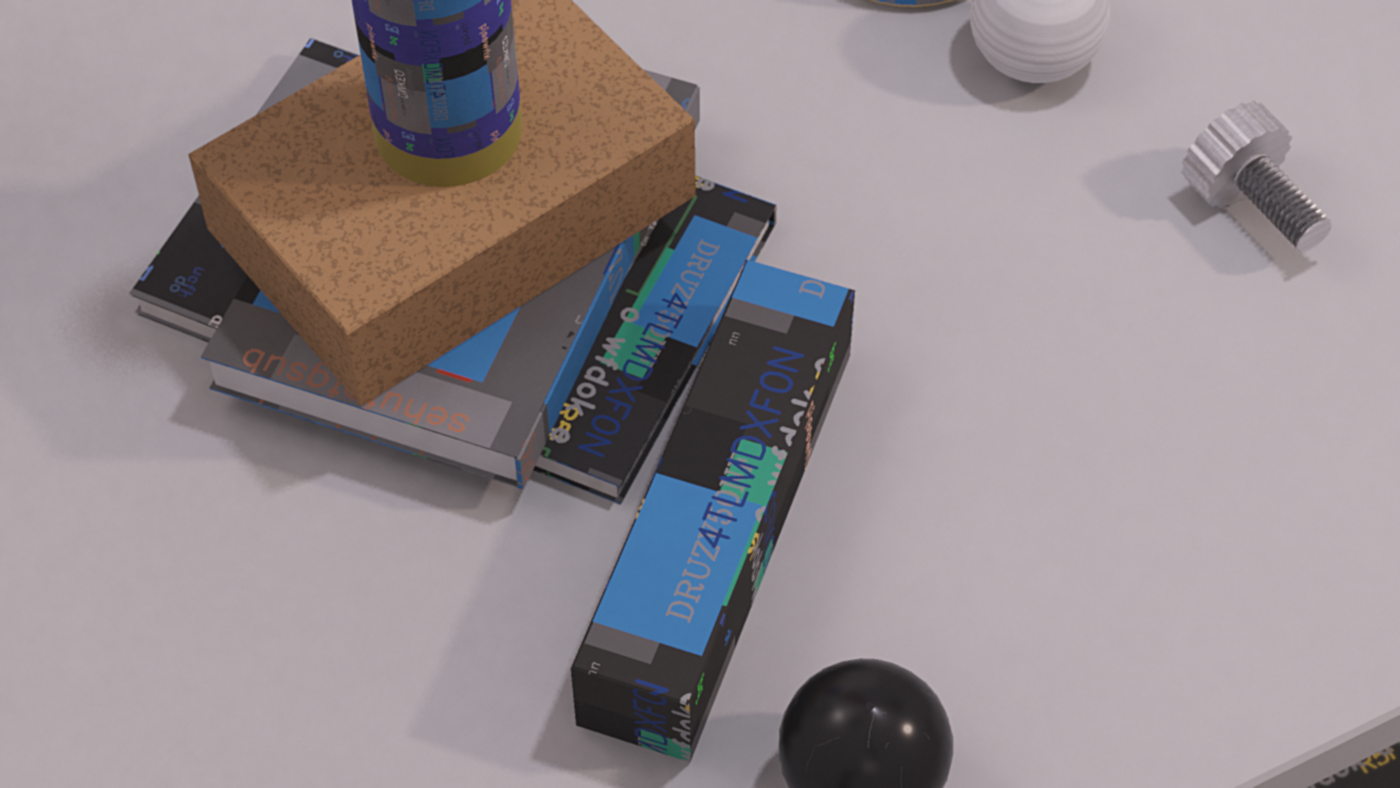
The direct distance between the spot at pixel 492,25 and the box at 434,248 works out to 81 mm.
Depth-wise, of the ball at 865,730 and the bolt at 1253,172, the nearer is the ball.
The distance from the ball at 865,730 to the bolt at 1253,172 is 279 mm.
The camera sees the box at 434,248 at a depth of 862 mm.
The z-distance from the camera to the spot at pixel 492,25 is 824 mm.
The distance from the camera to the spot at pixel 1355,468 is 903 mm.
